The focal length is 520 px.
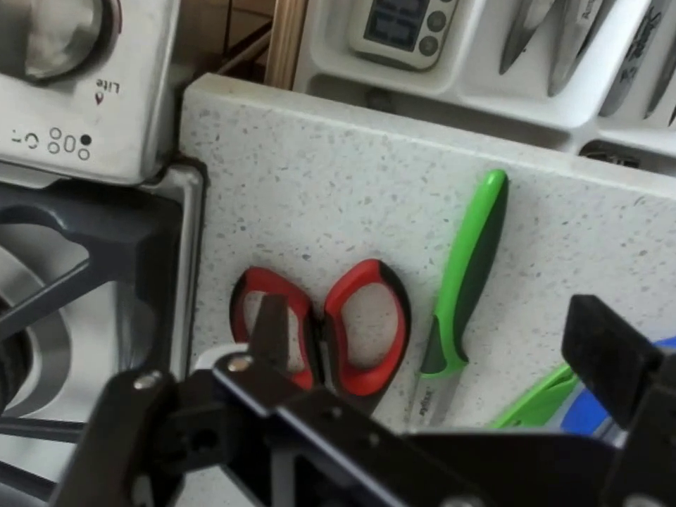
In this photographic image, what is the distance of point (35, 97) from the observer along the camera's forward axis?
0.639 feet

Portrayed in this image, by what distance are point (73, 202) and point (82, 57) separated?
56 millimetres

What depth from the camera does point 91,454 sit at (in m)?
0.09

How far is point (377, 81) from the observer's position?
0.32 meters

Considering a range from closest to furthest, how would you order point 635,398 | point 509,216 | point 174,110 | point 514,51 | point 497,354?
point 635,398
point 174,110
point 509,216
point 497,354
point 514,51

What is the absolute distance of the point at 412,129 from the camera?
236mm

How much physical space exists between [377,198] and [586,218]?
9.8 centimetres

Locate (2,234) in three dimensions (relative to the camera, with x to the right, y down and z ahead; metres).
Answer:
(-0.186, -0.010, 0.282)

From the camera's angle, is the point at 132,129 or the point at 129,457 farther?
the point at 132,129

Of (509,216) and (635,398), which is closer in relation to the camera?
(635,398)

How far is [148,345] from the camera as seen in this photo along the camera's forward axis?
0.777ft

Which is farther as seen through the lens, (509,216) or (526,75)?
(526,75)

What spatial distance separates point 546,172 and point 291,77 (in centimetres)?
16.5

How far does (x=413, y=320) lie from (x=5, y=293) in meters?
0.23

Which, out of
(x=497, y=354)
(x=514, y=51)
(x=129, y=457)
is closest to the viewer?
(x=129, y=457)

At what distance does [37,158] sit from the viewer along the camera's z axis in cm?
19.9

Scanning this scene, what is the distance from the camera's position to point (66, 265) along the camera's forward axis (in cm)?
28.8

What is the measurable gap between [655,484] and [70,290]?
0.21 m

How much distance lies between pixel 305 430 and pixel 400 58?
300 millimetres

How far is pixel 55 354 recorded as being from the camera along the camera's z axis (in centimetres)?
31.6

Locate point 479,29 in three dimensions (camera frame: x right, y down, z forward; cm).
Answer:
(9.2, -14.6, 33.9)

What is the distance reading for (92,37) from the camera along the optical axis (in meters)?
0.19

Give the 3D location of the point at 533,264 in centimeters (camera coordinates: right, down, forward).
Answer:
(9.6, 0.5, 25.7)
